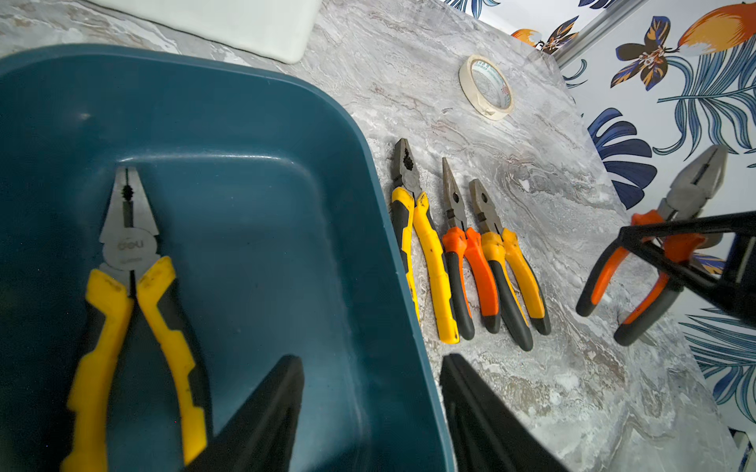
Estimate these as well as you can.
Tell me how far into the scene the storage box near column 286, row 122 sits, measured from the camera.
Estimated at 173mm.

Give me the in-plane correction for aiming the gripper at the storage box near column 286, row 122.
Correction is 57mm to the left and 65mm up.

